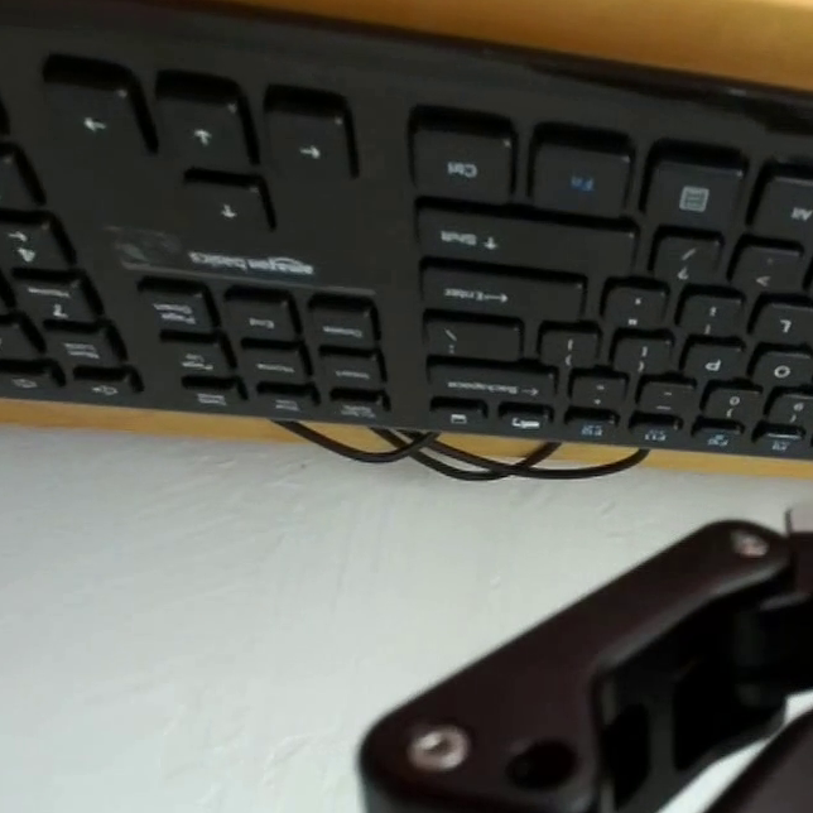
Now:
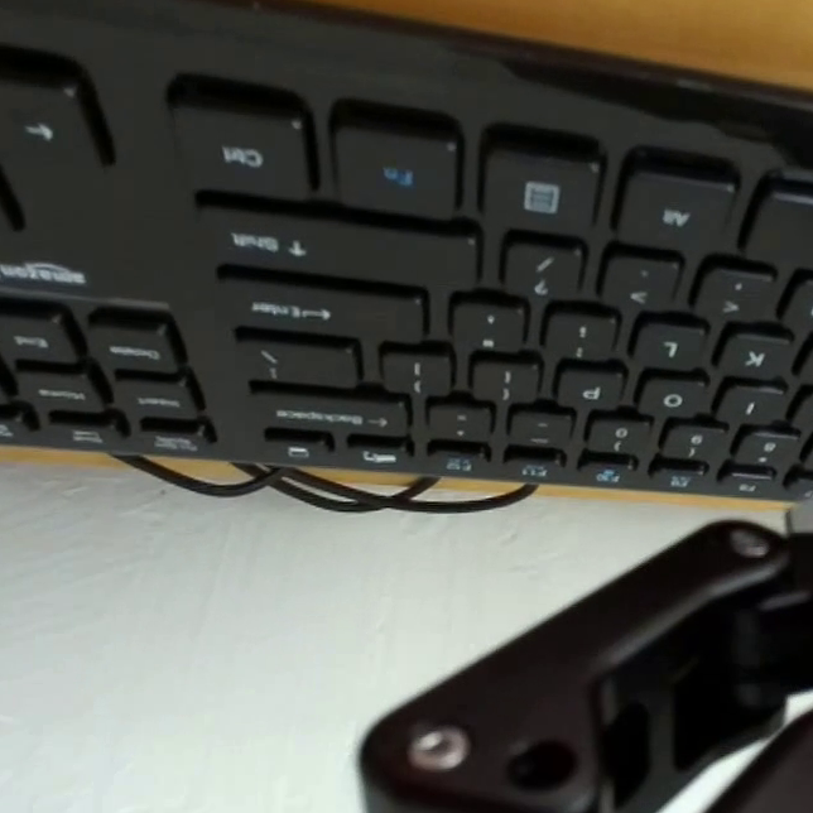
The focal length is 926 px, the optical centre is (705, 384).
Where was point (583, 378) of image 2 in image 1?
[708, 351]
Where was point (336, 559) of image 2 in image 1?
[457, 525]
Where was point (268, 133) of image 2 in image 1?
[483, 150]
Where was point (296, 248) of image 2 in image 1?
[489, 242]
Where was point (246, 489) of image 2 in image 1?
[394, 457]
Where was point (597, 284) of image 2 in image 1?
[729, 270]
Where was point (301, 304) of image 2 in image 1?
[484, 290]
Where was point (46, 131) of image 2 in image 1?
[315, 152]
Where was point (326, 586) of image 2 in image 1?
[449, 548]
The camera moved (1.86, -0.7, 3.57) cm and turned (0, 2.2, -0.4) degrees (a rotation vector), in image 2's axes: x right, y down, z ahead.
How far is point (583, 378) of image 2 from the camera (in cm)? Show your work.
In image 1: (708, 351)
Lens distortion: small
Without the rotation = (708, 351) rotated by (0, -2.2, 0.4) degrees = (673, 351)
Disparity in x = 673 - 583 = 90 px
Pixels from centre = 673 - 705 = -32 px
Depth = (focal length · move right - pixels from centre · move ahead) / disparity = (926 · 1.86 - (-32) · 3.57) / 90 = (1722.36 - (-114.24)) / 90 = 1836.6 / 90 = 20.4 cm
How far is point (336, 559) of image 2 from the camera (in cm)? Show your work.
In image 1: (457, 525)
Lens distortion: small
Without the rotation = (457, 525) rotated by (0, -2.2, 0.4) degrees = (417, 525)
Disparity in x = 417 - 336 = 81 px
Pixels from centre = 417 - 705 = -288 px
Depth = (focal length · move right - pixels from centre · move ahead) / disparity = (926 · 1.86 - (-288) · 3.57) / 81 = (1722.36 - (-1028.16)) / 81 = 2750.52 / 81 = 34.0 cm
